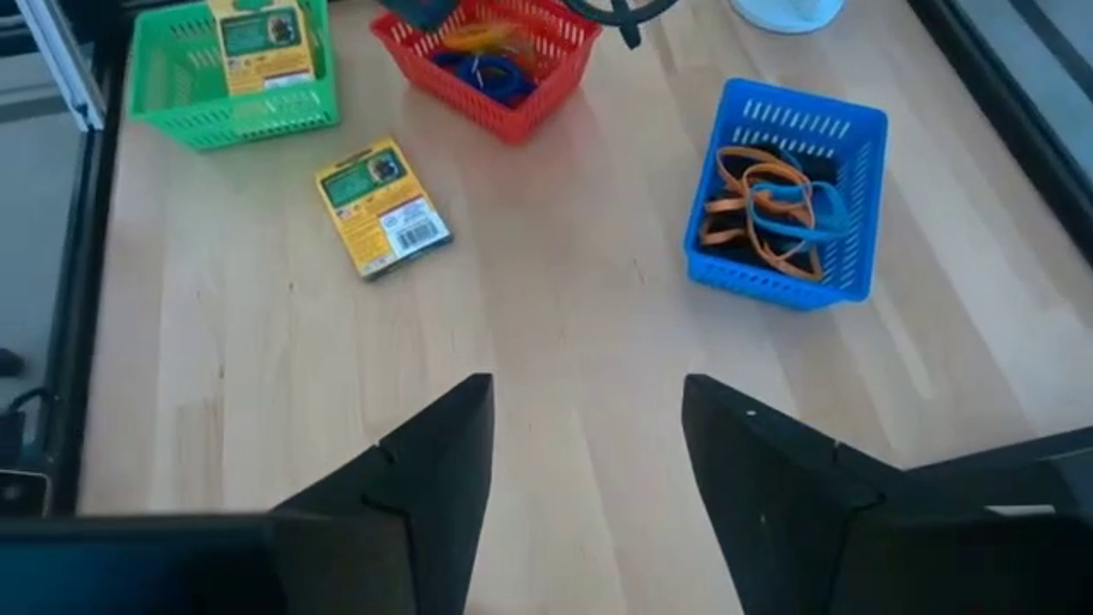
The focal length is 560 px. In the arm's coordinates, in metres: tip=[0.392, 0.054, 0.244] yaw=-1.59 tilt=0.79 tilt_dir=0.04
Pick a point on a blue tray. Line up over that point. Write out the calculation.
Blue tray: at (789, 192)
Spot straight below the gripper: (585, 504)
Offset right in the picture ≈ 0.144 m
Offset up in the picture ≈ 0.196 m
Picture right, in the arm's axes = (cos(yaw), sin(yaw)) = (cos(-1.59), sin(-1.59)) = (-0.019, -1.000)
Picture up, in the arm's axes = (-sin(yaw), cos(yaw)) = (1.000, -0.019)
Move = offset right × picture right + offset up × picture up = 0.144 × (-0.019, -1.000) + 0.196 × (1.000, -0.019) = (0.193, -0.148) m
Target = tip + move = (0.392, 0.054) + (0.193, -0.148) = (0.585, -0.094) m
Distance to move = √(0.193² + (-0.148)²) = 0.243 m
Lined up already (within 0.02 m)? 0.243 ≥ 0.02, so no
